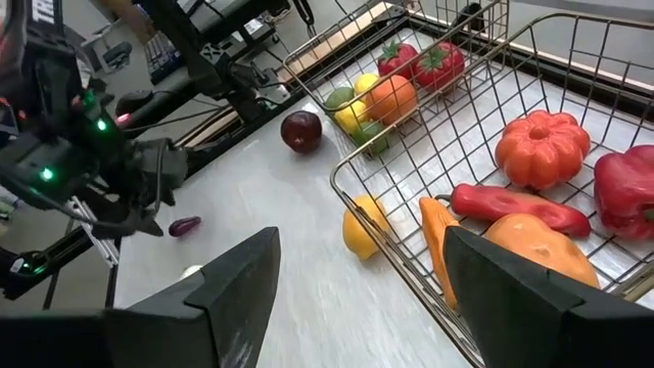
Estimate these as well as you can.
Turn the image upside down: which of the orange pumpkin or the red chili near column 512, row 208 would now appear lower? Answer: the orange pumpkin
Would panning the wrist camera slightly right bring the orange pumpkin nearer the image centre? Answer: yes
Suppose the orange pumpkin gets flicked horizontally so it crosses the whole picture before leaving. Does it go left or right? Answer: left
